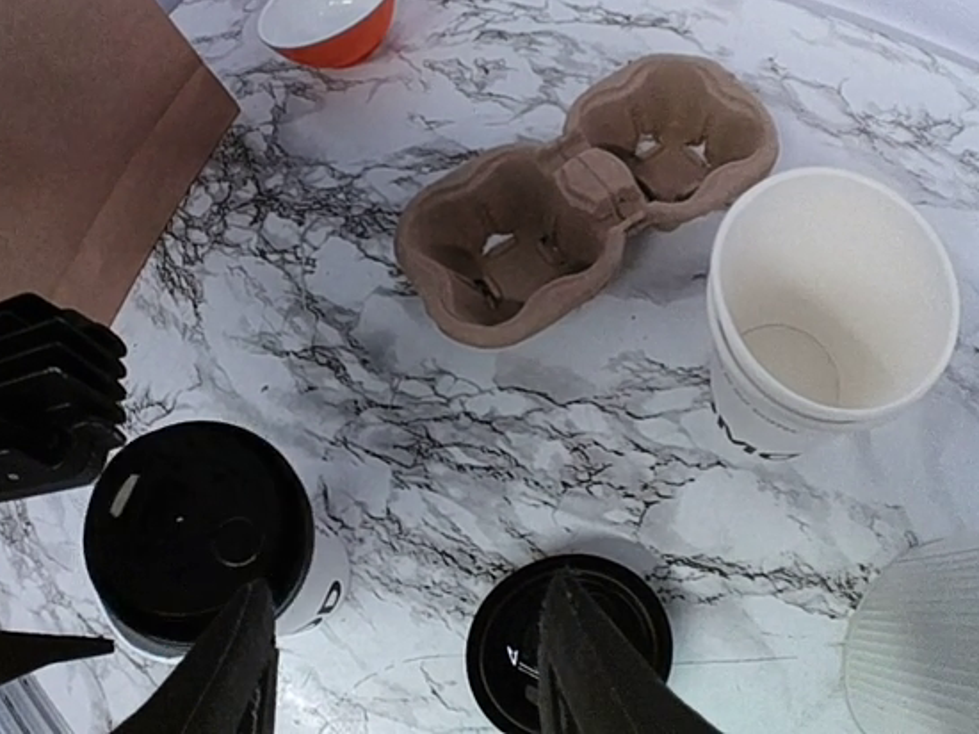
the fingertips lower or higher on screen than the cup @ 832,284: Lower
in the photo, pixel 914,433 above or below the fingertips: Above
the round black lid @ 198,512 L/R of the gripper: Left
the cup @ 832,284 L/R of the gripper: Right
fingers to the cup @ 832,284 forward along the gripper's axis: 0.13 metres
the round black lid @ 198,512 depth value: 0.21 metres
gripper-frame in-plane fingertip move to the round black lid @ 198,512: Left by 0.07 metres; down by 0.07 metres
